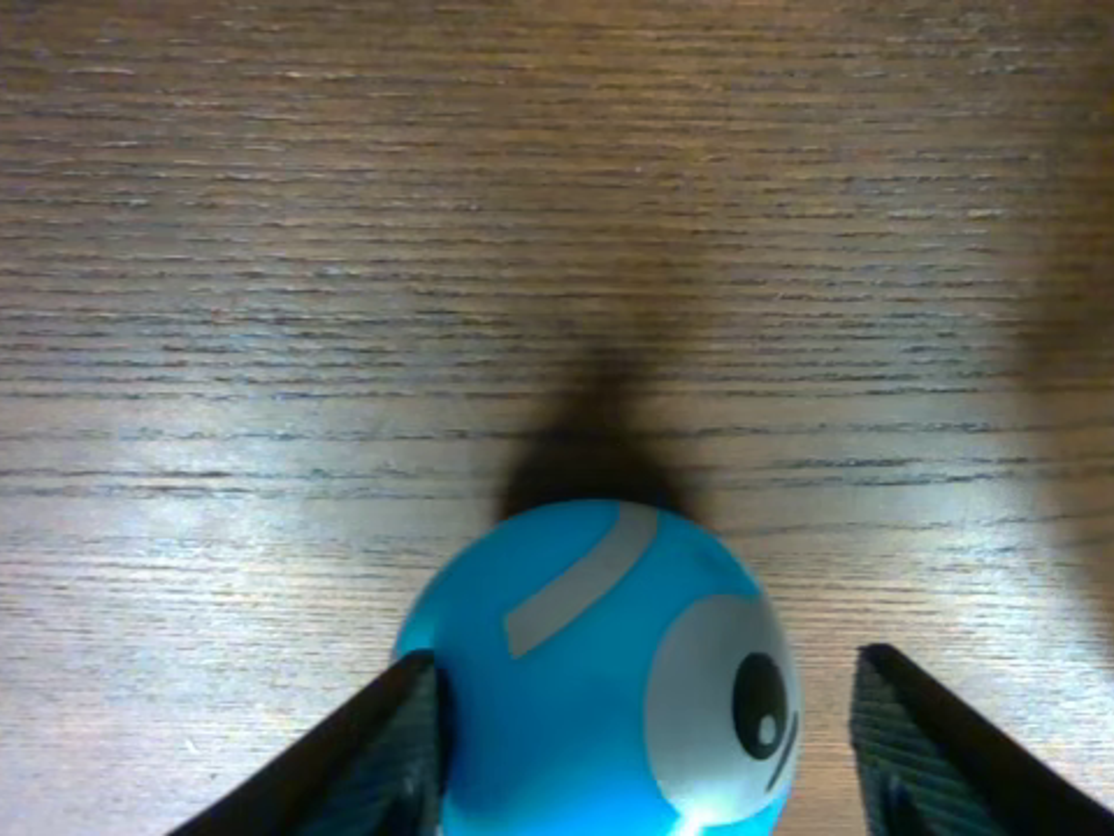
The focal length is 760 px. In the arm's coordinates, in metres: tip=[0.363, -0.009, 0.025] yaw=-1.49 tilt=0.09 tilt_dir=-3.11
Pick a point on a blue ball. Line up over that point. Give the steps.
Blue ball: pixel (597, 625)
Where the gripper would land: (652, 686)
Gap right in the image ≈ -0.007 m
Gap up in the image ≈ 0.009 m
Image right, in the arm's axes = (cos(yaw), sin(yaw)) = (cos(-1.49), sin(-1.49)) = (0.081, -0.997)
Image up, in the arm's axes = (-sin(yaw), cos(yaw)) = (0.997, 0.081)
Move = gap right × image right + gap up × image up = -0.007 × (0.081, -0.997) + 0.009 × (0.997, 0.081) = (0.008, 0.008) m
New position = tip + move = (0.363, -0.009) + (0.008, 0.008) = (0.371, -0.001) m
Distance to move = √(0.008² + 0.008²) = 0.011 m
Already lined up (within 0.02 m)? 0.011 < 0.02, so yes
